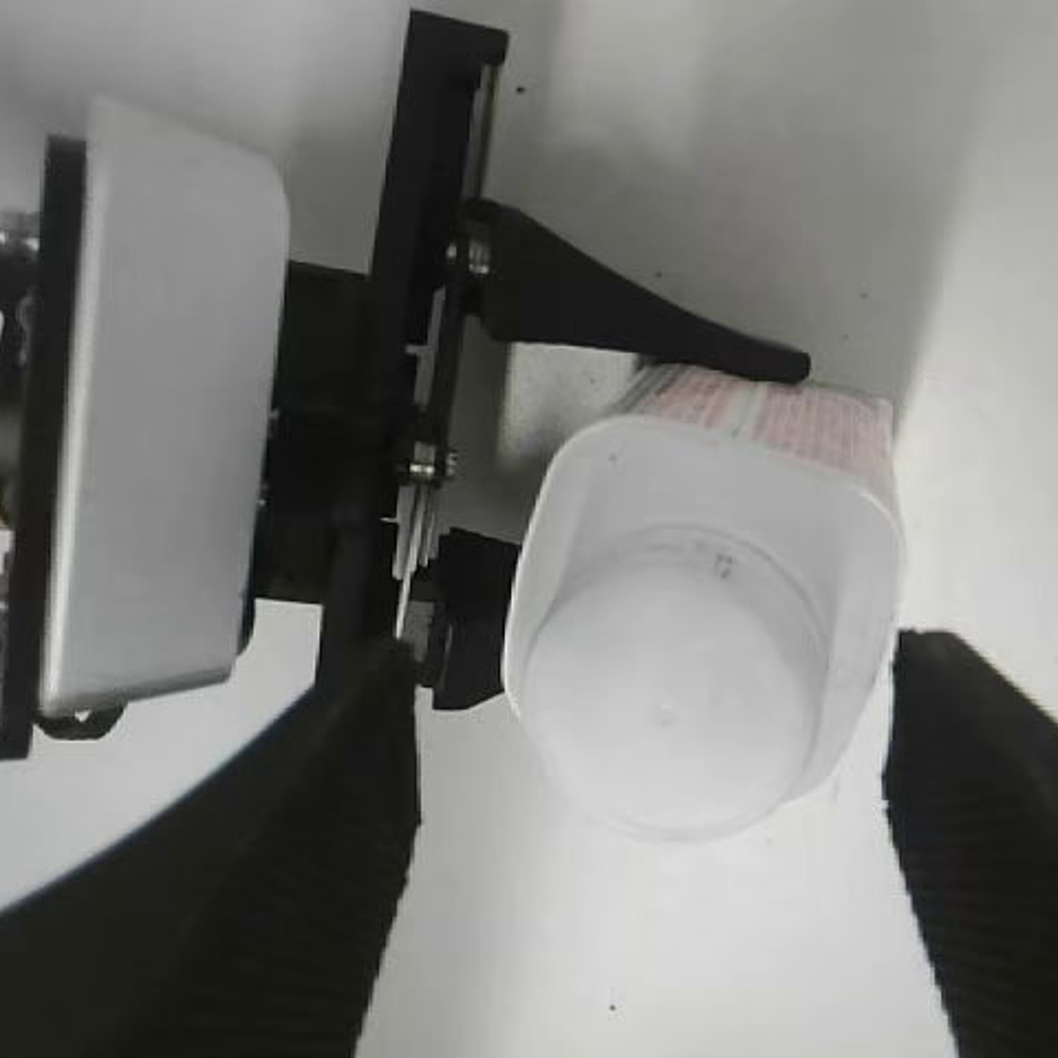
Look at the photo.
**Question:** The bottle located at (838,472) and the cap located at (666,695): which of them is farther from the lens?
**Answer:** The bottle is more distant.

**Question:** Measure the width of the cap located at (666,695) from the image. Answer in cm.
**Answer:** roughly 3.7 cm

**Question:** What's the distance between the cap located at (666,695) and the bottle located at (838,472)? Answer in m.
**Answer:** 0.044 m or so.

